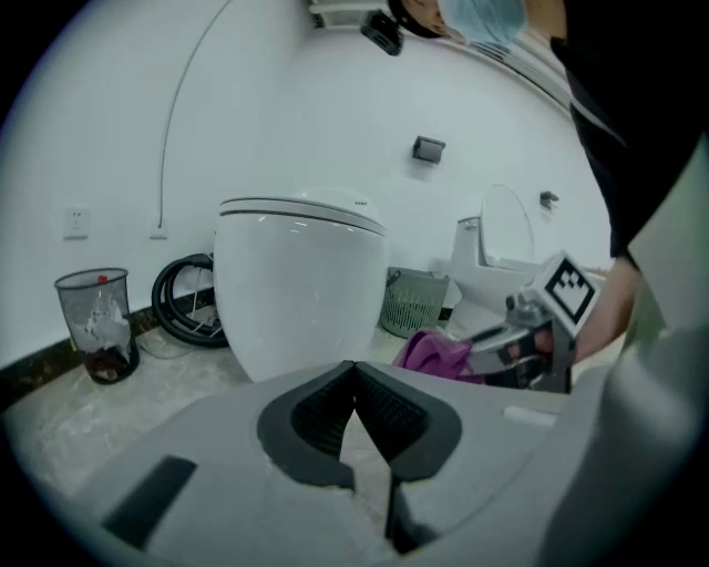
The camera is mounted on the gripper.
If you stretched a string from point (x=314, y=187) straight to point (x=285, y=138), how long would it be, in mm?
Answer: 661 millimeters
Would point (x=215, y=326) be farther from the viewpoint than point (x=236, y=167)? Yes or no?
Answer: no
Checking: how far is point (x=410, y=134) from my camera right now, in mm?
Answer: 825 millimeters
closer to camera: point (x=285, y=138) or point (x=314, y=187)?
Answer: point (x=314, y=187)
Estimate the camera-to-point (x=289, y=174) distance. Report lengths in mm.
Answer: 920 millimeters
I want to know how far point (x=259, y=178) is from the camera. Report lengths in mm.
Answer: 930 millimeters
